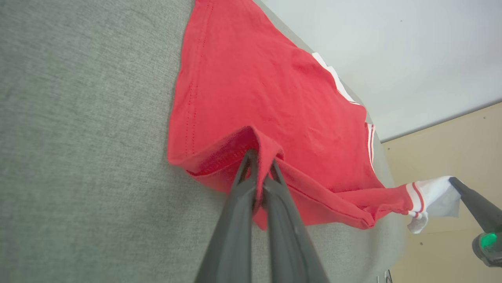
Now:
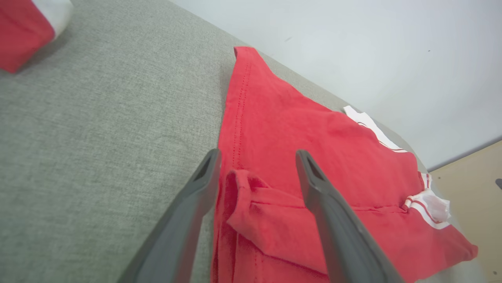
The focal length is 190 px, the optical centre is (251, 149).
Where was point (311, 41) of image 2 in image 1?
out of view
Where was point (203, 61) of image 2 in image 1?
out of view
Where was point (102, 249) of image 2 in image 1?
[72, 78]
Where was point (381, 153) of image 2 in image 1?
[336, 97]
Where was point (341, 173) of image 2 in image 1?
[295, 98]
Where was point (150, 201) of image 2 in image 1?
[116, 56]
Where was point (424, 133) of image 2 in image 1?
[383, 105]
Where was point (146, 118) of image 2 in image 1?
out of view
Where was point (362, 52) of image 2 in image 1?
[339, 9]
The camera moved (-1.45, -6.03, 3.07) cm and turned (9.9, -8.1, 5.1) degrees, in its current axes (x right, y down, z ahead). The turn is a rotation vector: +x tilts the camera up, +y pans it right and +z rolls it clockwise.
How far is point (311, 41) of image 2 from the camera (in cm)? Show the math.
Same point in image 1: out of view, so can't triangulate
Estimated depth ≈ 48.5 cm
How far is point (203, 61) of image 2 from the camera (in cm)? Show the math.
Same point in image 1: out of view, so can't triangulate
Estimated depth ≈ 20.2 cm
